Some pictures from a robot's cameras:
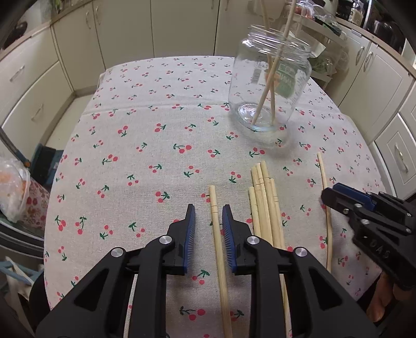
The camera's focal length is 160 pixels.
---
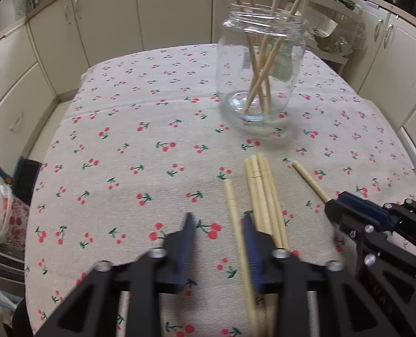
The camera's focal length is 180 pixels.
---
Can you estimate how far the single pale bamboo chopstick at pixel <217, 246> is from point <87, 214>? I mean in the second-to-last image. About 121 millimetres apart.
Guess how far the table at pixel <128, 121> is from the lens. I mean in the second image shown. The table at pixel <128, 121> sits about 191 millimetres away.
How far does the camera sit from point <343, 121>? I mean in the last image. I'd say 198 millimetres.
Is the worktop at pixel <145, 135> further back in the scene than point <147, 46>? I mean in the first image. No
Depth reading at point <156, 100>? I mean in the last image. 212 millimetres from the camera.
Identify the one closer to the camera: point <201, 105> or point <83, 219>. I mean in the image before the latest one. It's point <83, 219>.
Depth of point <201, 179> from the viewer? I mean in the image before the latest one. It's 148 millimetres away.
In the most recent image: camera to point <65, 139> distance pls Roughly 178 millimetres.
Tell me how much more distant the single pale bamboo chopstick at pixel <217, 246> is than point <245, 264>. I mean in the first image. Looks like 51 millimetres.
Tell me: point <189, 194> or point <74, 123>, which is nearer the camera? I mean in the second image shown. point <189, 194>
